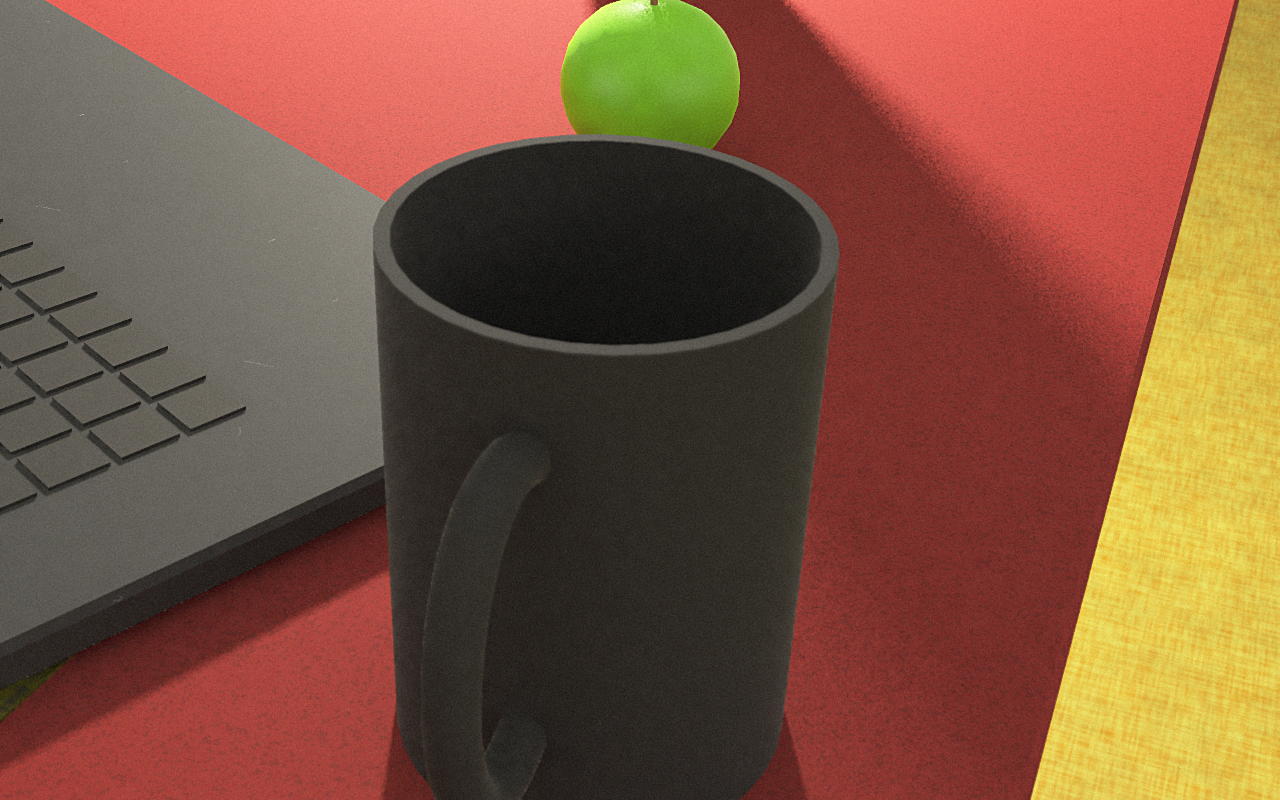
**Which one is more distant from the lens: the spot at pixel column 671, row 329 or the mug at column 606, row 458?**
The spot at pixel column 671, row 329.

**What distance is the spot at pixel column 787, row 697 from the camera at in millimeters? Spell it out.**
Three hundred sixty-eight millimetres.

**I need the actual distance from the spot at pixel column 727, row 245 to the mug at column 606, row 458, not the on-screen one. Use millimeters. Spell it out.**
Seventy-six millimetres.

